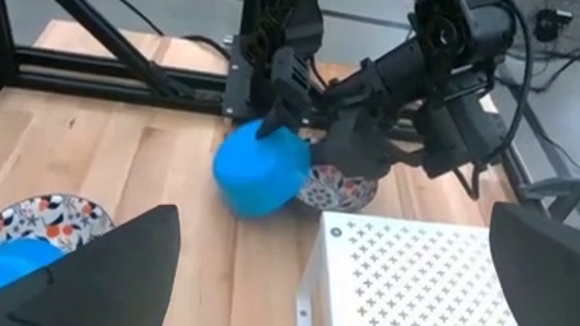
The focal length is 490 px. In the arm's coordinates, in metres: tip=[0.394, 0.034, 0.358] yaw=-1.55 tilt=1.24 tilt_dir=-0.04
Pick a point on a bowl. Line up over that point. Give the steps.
Bowl: at (259, 172)
Going straight down, the gripper lands: below the picture
Gap right in the picture ~ 0.006 m
Gap up in the picture ~ 0.313 m
Picture right, in the arm's axes = (cos(yaw), sin(yaw)) = (cos(-1.55), sin(-1.55)) = (0.021, -1.000)
Picture up, in the arm's axes = (-sin(yaw), cos(yaw)) = (1.000, 0.021)
Move = gap right * picture right + gap up * picture up = 0.006 * (0.021, -1.000) + 0.313 * (1.000, 0.021) = (0.313, 0.001) m
Goal = tip + move = (0.394, 0.034) + (0.313, 0.001) = (0.707, 0.035) m
Length of the move = sqrt(0.313**2 + 0.001**2) = 0.313 m
Lined up to begin with (within 0.02 m)? 0.313 >= 0.02, so no
